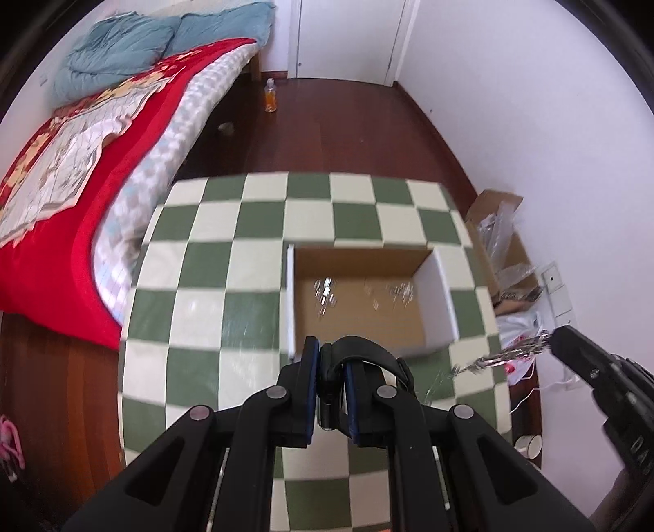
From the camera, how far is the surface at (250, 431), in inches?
around 2.4 in
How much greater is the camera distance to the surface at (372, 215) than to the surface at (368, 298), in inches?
around 2.7 in
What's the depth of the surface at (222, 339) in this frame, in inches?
around 11.3 in
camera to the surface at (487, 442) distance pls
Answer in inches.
around 2.0 in
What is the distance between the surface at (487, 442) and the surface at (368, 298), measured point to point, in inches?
around 11.2 in
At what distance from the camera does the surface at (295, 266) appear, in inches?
around 12.2 in
